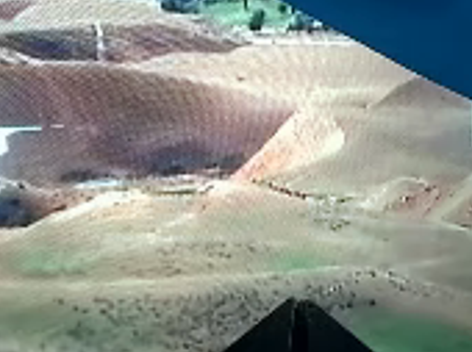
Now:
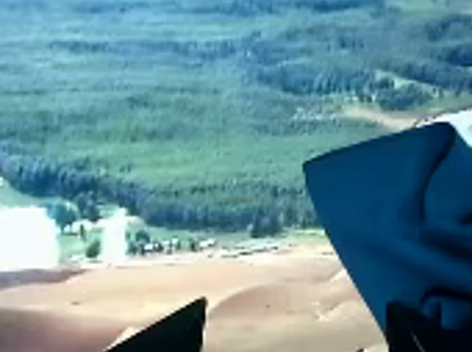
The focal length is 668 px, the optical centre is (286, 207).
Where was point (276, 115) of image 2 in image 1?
out of view
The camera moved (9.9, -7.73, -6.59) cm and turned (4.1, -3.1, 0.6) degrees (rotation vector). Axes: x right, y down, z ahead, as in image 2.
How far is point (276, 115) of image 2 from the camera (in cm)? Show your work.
Same point in image 1: out of view, so can't triangulate
Depth ≈ 40.0 cm
